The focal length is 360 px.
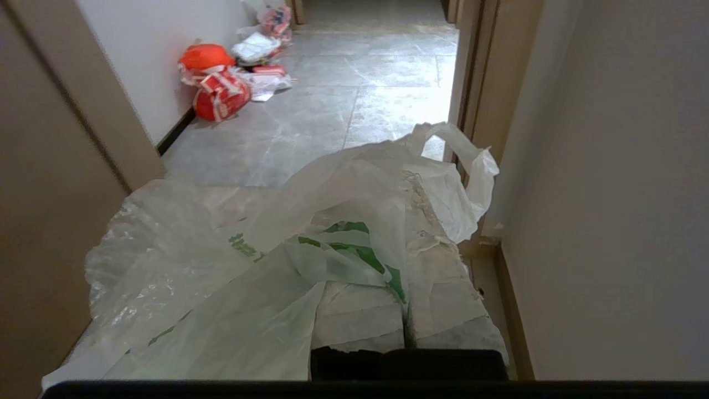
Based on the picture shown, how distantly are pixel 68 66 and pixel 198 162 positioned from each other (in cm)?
59.7

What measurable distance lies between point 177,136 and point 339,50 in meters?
1.152

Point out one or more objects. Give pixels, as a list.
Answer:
- thin whitish trash bag [310,221]

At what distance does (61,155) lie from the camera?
0.847 meters

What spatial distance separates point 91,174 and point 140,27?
0.750m

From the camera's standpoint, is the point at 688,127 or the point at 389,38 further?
the point at 389,38

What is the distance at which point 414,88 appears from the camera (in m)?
1.809

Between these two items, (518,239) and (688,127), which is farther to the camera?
(518,239)

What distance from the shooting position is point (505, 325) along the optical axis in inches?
34.38

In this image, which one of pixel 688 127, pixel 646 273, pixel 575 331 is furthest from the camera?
pixel 575 331

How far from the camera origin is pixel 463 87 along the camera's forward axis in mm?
773

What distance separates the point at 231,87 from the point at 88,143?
782mm

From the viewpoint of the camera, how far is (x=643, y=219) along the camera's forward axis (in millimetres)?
418

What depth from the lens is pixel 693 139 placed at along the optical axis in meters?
0.351

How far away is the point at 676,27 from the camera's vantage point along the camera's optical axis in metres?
0.377

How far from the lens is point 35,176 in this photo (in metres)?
0.788

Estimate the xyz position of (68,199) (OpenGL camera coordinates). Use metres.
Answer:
(-0.700, 0.004, -0.869)

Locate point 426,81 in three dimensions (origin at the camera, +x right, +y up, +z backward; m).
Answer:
(0.368, 0.626, -1.865)
